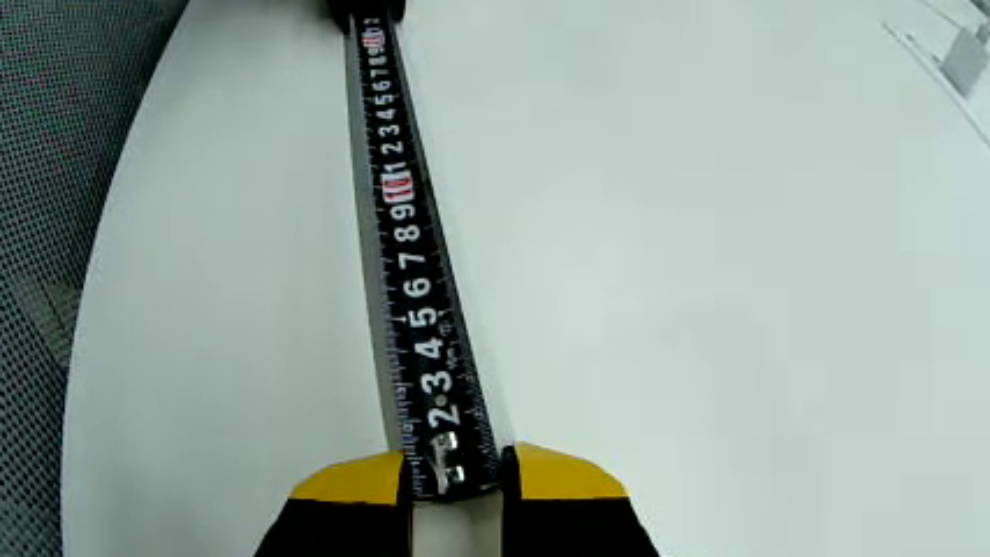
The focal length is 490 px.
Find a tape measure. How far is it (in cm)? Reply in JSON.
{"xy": [446, 437], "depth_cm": 11.9}
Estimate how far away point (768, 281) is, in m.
0.16
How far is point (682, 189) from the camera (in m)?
0.18
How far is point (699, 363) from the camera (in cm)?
14.1
